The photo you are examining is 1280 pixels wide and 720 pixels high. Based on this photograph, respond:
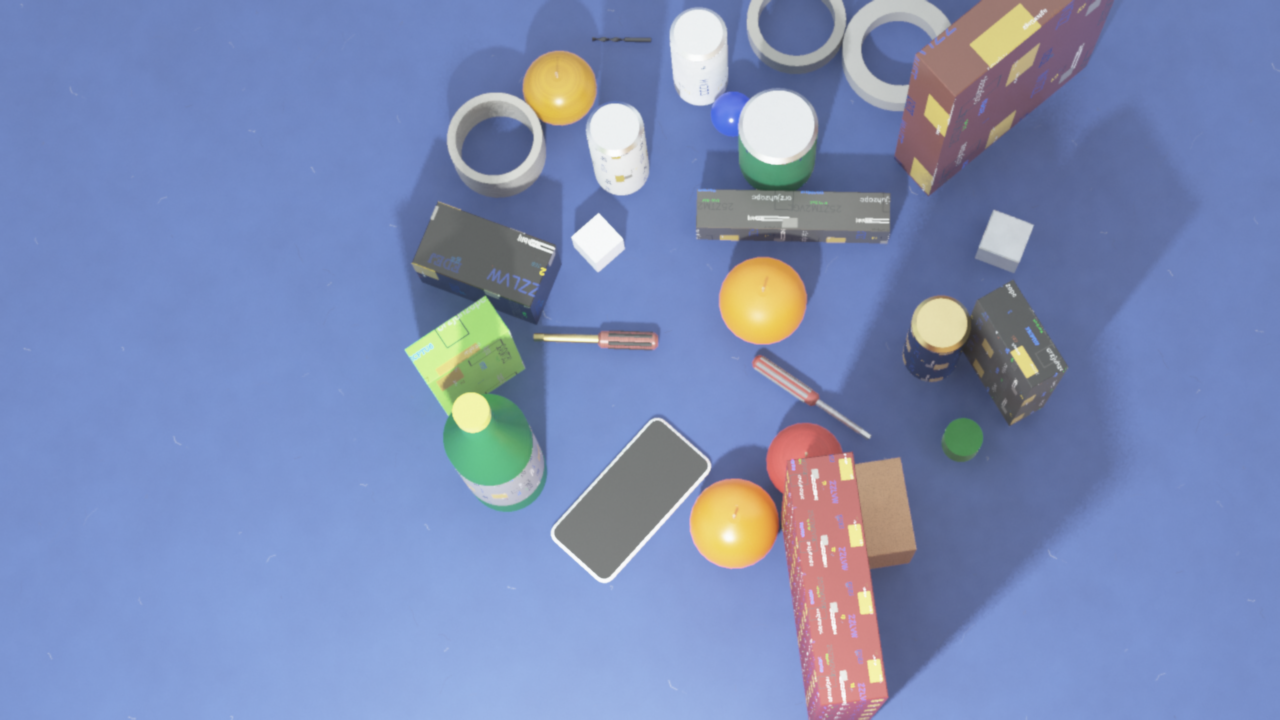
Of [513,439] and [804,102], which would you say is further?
[804,102]

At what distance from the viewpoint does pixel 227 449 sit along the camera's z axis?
220.9cm

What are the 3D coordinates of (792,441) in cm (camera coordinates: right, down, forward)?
(14.0, 7.5, 212.3)

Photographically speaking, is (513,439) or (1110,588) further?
(1110,588)

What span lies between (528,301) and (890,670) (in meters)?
0.480

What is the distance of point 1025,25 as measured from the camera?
195.6 cm

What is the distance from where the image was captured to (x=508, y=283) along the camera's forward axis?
2157 millimetres

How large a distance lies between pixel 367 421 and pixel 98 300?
0.964 ft

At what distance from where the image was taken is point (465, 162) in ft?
7.419

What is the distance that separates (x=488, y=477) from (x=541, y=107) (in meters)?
0.408

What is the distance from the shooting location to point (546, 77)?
2.208 m

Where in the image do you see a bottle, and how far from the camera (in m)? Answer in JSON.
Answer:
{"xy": [495, 451], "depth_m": 1.973}

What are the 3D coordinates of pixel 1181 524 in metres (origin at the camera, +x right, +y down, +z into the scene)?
(0.506, 0.154, 2.153)

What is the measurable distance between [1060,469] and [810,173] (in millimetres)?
370

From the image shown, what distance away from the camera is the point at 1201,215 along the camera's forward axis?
221.6 centimetres

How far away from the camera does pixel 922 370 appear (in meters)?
2.151

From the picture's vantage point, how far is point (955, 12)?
2272 mm
